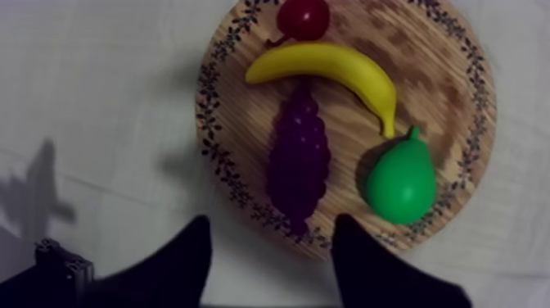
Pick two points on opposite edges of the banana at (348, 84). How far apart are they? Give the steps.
True size ≈ 12.4 cm
Opposite edges: (266, 52), (395, 103)
Apparent size = √((395 − 266)² + (103 − 52)²) = 139 px
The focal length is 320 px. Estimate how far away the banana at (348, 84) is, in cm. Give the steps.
Distance = focal length × true size / apparent size = 320 × 12.4 / 139 = 28.5 cm
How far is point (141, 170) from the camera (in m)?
0.33
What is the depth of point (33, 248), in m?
0.36
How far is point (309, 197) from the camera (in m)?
0.26
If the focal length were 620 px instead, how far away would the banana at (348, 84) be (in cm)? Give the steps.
Distance = focal length × true size / apparent size = 620 × 12.4 / 139 = 55.3 cm
